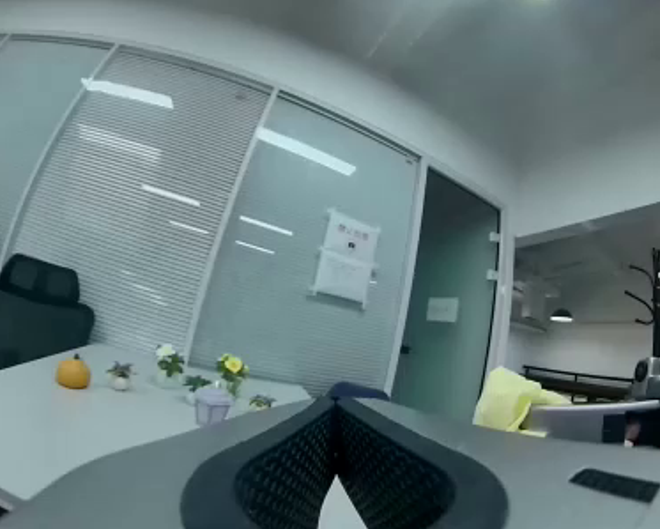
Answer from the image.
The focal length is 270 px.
- greater camera distance (the lamp at pixel (x=209, y=409), the point at (x=455, y=400)): the point at (x=455, y=400)
- the point at (x=259, y=216) distance from the lamp at pixel (x=209, y=409): 109 cm
- the point at (x=259, y=216) camera depth: 138 cm
